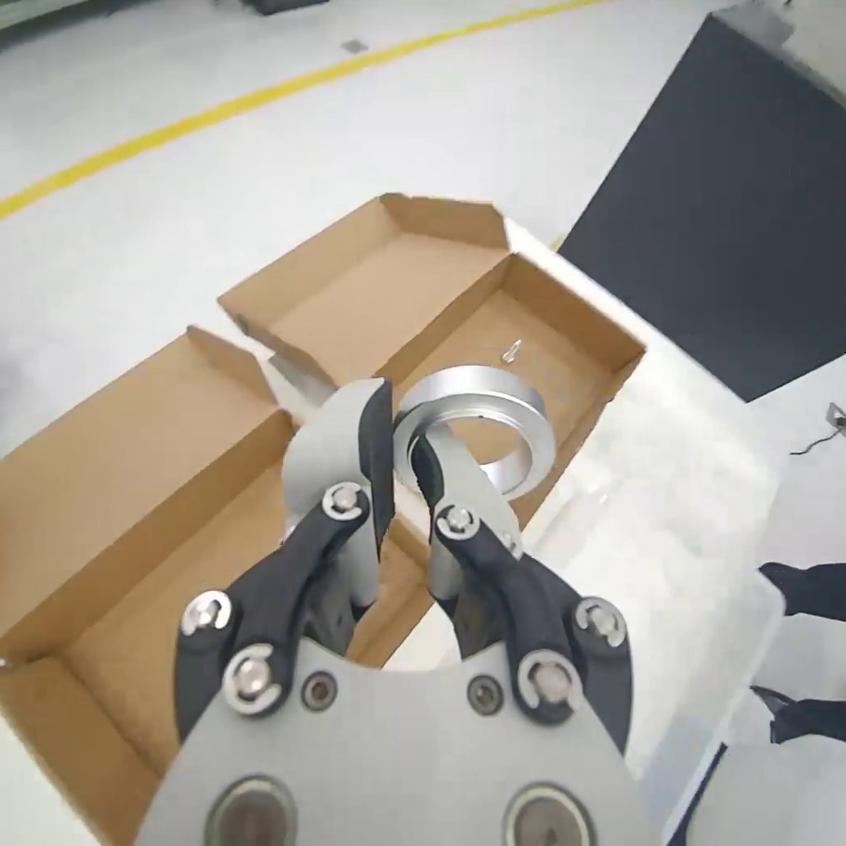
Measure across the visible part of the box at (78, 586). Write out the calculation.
Actual size ≈ 41.8 cm
Opposite edges: (11, 726), (203, 332)
Size in pixels = √((203 - 11)² + (726 - 332)²) = 438 px
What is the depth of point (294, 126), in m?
1.701
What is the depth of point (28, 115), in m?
1.516
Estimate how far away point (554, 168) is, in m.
1.871
